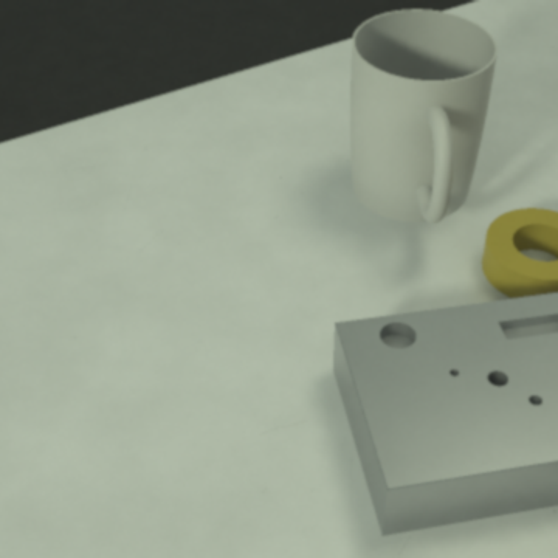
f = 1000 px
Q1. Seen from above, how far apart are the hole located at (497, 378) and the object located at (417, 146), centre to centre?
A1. 19 cm

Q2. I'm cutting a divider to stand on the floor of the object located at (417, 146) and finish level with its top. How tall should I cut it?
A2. 9 cm

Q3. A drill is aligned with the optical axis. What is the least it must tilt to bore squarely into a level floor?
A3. 48 deg

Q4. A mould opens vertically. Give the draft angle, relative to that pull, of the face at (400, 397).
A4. 90 deg

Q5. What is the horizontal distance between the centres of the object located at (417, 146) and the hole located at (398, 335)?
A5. 16 cm

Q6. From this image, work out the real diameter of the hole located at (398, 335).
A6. 2 cm

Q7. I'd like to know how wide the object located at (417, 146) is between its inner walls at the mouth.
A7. 8 cm

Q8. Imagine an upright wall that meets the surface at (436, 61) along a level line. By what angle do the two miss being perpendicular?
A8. 89 deg

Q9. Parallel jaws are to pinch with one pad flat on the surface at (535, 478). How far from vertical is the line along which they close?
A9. 90 deg

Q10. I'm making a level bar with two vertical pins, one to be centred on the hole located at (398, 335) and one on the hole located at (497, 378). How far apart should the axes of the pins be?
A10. 5 cm

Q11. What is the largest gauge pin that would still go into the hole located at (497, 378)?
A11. 1 cm

